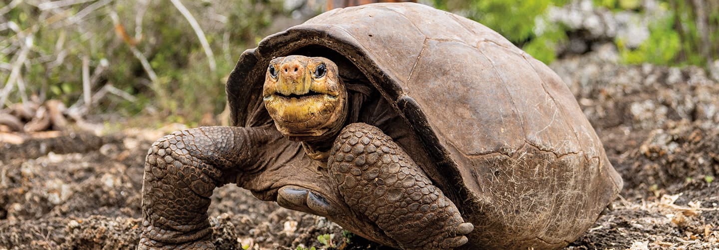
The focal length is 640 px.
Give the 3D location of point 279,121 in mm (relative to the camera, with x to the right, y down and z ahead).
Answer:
(-278, -13, 2221)

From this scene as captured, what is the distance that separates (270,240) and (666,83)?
626cm

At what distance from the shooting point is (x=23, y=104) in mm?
7598

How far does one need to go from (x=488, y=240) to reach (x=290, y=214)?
1672 mm

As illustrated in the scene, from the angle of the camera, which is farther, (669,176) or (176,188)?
(669,176)

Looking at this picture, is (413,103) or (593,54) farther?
(593,54)

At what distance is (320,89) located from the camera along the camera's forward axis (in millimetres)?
2188

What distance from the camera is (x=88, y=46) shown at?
349 inches

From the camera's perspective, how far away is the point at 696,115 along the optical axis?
20.7ft

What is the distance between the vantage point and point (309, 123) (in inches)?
87.6

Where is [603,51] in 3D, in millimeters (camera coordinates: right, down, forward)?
(4289, -1292, 11242)

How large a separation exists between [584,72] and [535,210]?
6868 millimetres

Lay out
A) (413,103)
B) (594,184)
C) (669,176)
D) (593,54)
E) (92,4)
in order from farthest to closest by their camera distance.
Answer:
1. (593,54)
2. (92,4)
3. (669,176)
4. (594,184)
5. (413,103)

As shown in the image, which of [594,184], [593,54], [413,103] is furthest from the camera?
[593,54]

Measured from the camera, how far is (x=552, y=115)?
2676 millimetres

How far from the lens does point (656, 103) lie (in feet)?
22.0

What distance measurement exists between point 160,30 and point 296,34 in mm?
7723

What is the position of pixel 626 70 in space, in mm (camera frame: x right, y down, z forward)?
(3583, -726, 8586)

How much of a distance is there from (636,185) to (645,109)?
2.53m

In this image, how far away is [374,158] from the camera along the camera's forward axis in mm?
2172

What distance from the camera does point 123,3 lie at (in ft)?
29.0

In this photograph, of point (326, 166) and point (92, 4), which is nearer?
point (326, 166)

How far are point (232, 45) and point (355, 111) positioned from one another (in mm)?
6871
